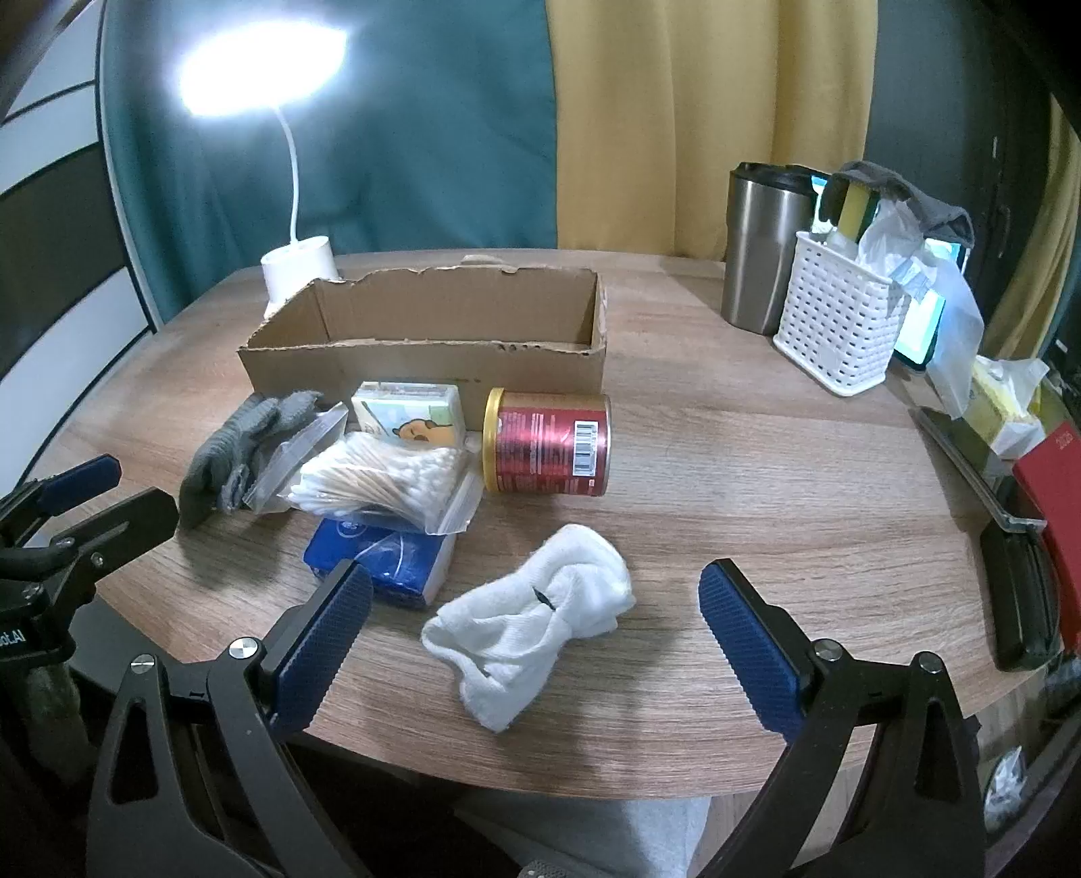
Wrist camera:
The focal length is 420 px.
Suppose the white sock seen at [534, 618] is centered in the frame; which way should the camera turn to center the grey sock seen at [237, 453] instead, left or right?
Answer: left
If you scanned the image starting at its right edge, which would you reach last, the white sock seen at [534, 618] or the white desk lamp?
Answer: the white desk lamp
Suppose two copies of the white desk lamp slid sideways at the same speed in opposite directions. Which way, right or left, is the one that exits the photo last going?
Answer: right
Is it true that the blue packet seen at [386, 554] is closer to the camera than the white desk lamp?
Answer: yes
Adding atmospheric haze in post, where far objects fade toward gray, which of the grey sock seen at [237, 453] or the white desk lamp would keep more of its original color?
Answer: the grey sock
